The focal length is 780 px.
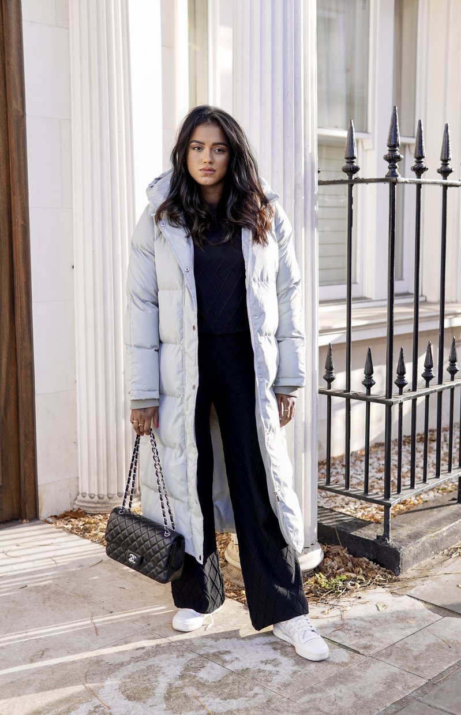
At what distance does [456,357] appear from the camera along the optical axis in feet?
14.1

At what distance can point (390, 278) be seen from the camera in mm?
3760

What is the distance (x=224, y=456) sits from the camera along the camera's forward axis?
3246 millimetres

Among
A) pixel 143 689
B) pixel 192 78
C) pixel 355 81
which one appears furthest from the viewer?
pixel 355 81

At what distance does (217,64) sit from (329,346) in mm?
2277

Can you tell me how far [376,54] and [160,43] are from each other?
2.38 m

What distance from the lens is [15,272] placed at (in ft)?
14.2

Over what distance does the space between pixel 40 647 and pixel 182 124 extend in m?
2.14

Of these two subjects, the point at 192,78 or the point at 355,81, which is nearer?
the point at 192,78

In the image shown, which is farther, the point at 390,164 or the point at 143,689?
the point at 390,164

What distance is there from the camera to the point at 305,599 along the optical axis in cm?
320

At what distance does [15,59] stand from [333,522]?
299 cm

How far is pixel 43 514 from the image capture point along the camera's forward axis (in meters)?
4.55

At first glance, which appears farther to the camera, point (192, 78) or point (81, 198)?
point (192, 78)

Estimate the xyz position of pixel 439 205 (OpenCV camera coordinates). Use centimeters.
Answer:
(179, -130, 670)

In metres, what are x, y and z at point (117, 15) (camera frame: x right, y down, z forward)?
(-0.63, -1.91, 4.36)

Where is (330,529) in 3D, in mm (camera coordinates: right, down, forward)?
(520, 897, 4066)

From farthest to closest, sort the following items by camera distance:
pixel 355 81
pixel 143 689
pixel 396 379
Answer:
pixel 355 81 → pixel 396 379 → pixel 143 689

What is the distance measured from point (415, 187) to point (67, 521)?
437 centimetres

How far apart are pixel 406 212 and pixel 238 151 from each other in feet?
13.6

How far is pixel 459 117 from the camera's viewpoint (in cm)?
668

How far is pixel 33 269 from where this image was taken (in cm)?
434

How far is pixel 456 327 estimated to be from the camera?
6.70m
